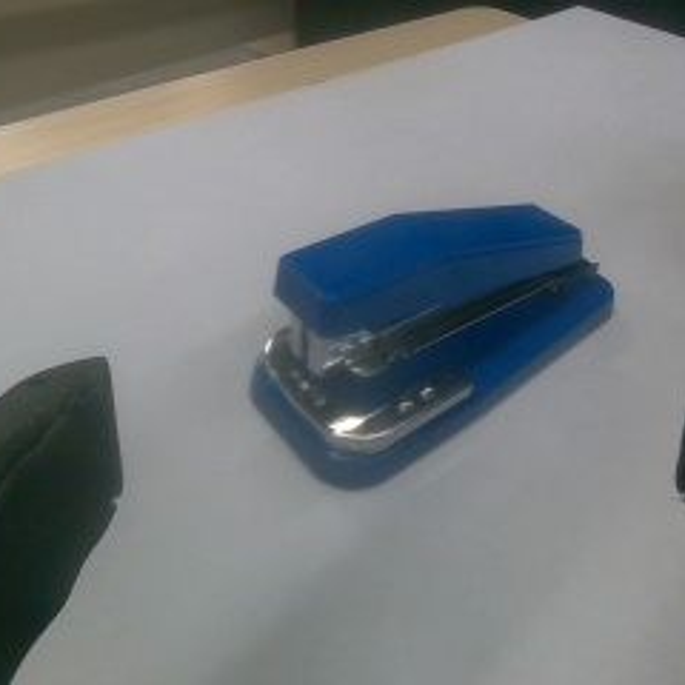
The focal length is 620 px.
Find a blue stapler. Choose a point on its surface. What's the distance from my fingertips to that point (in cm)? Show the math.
Where the fingertips would meet: pixel (390, 384), depth ≈ 11.4 cm
Blue stapler: pixel (440, 301), depth ≈ 17.6 cm
Ahead = object depth - fingertip depth = 17.6 - 11.4 = 6.2 cm
Right of the fingertips ≈ 2.0 cm
Down from the fingertips ≈ -1.9 cm
Distance = sqrt(ahead^2 + right^2 + down^2) = sqrt(6.2^2 + 2.0^2 + (-1.9)^2) = 6.8 cm
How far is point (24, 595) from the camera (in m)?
0.07
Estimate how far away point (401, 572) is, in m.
0.16
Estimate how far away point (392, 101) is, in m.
0.36
